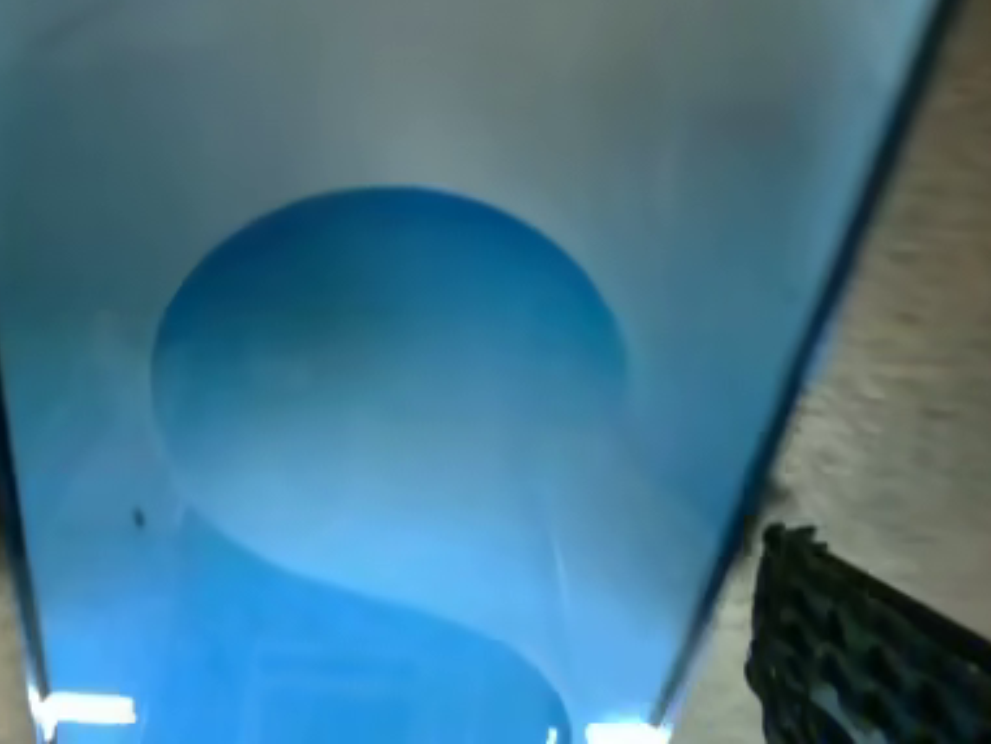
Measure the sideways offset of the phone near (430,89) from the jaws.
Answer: Right: 0.6 centimetres.
